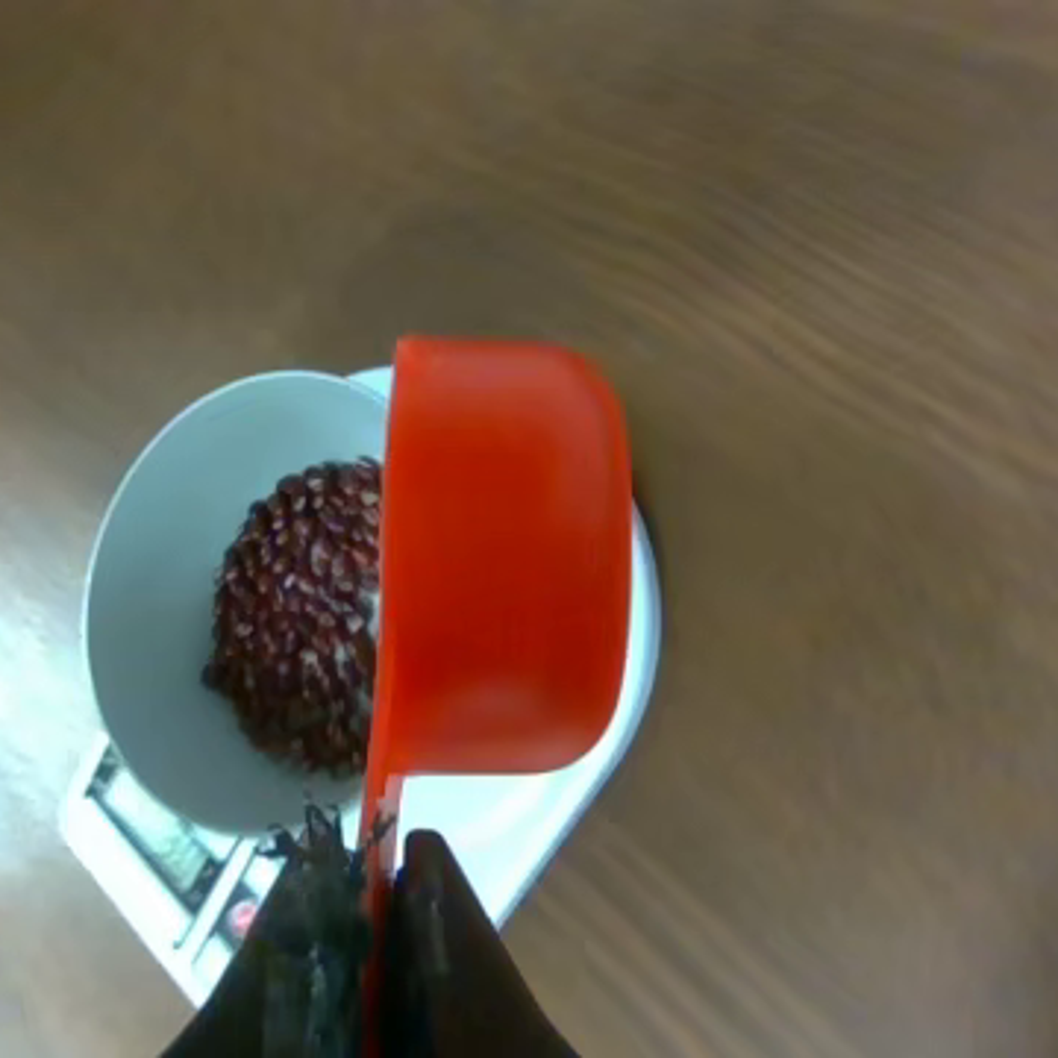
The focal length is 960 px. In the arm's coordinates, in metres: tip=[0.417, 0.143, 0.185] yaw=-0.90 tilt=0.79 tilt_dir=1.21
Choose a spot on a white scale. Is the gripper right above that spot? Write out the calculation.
White scale: at (183, 877)
Spot straight below the gripper: (713, 796)
Offset right in the picture ≈ -0.172 m
Offset up in the picture ≈ -0.031 m
Picture right, in the arm's axes = (cos(yaw), sin(yaw)) = (cos(-0.90), sin(-0.90)) = (0.622, -0.783)
Picture up, in the arm's axes = (-sin(yaw), cos(yaw)) = (0.783, 0.622)
Move = offset right · picture right + offset up · picture up = -0.172 · (0.622, -0.783) + (-0.031) · (0.783, 0.622) = (-0.131, 0.115) m
Goal = tip + move = (0.417, 0.143) + (-0.131, 0.115) = (0.286, 0.258) m
Distance to move = √((-0.131)² + 0.115²) = 0.174 m
Lined up (within 0.02 m)? 0.174 ≥ 0.02, so no
